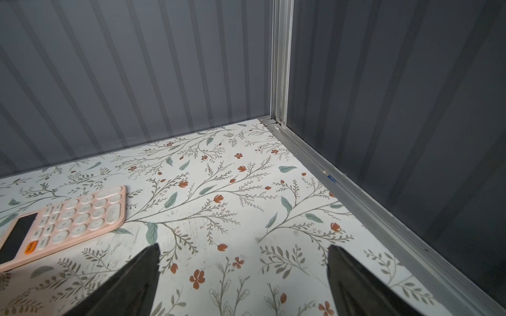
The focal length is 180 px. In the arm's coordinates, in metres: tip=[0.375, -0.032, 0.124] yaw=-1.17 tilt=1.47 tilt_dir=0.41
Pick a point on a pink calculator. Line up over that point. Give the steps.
Pink calculator: at (43, 232)
Where the gripper would land: below the picture
Error right in the picture ≈ -0.269 m
Error up in the picture ≈ 0.088 m
Picture right, in the arm's axes = (cos(yaw), sin(yaw)) = (cos(-1.17), sin(-1.17)) = (0.390, -0.921)
Picture up, in the arm's axes = (-sin(yaw), cos(yaw)) = (0.921, 0.390)
Move = error right × picture right + error up × picture up = -0.269 × (0.390, -0.921) + 0.088 × (0.921, 0.390) = (-0.024, 0.282) m
New position = tip + move = (0.375, -0.032) + (-0.024, 0.282) = (0.351, 0.250) m
Distance to move = √((-0.024)² + 0.282²) = 0.283 m
Lined up before moving (within 0.02 m)? 0.283 ≥ 0.02, so no
